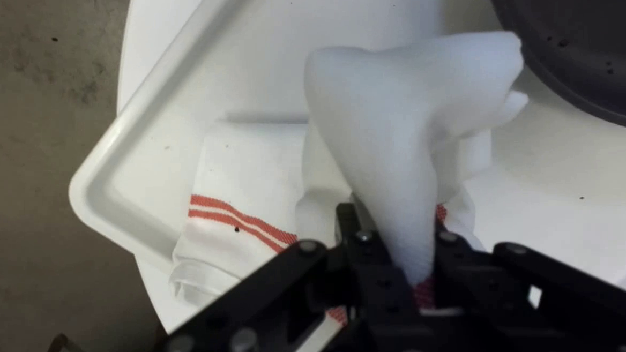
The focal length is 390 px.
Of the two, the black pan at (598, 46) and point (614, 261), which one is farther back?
Point (614, 261).
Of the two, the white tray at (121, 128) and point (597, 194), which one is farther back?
Point (597, 194).
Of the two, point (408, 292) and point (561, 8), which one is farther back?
Point (561, 8).
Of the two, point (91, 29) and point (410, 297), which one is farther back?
Point (91, 29).
